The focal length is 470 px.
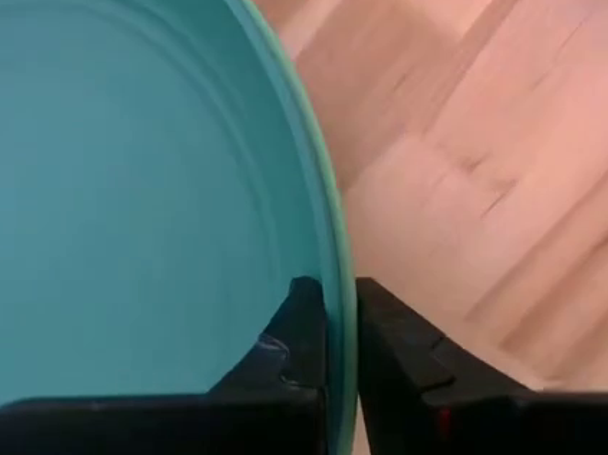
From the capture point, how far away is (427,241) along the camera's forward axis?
15.0cm

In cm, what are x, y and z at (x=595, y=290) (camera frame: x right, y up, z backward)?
(8.7, -1.9, -14.0)

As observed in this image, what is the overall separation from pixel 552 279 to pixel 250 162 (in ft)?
0.32

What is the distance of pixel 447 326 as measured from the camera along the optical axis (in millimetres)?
147

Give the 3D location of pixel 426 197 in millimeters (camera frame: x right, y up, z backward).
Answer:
(39, 10, -150)

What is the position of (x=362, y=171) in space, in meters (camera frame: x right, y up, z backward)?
(0.019, 0.019, -0.154)

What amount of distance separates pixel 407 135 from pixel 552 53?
0.168ft

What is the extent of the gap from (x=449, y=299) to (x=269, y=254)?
0.06 meters

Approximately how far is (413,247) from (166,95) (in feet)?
0.29

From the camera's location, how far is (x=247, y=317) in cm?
12.7

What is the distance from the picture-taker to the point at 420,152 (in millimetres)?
151

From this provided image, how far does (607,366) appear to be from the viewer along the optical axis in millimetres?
139

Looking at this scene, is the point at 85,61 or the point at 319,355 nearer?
the point at 319,355

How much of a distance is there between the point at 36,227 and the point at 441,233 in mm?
129

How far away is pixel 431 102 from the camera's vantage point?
15.2cm

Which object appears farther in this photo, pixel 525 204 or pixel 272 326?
pixel 525 204

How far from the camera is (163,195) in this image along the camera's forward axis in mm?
134

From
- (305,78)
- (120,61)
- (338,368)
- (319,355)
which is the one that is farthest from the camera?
(305,78)

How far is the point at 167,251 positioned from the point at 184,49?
5.7 cm

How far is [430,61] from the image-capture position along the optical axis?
15.2cm

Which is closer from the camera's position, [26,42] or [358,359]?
[358,359]

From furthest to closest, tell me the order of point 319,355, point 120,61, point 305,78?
point 305,78
point 120,61
point 319,355

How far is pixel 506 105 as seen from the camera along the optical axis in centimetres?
14.8
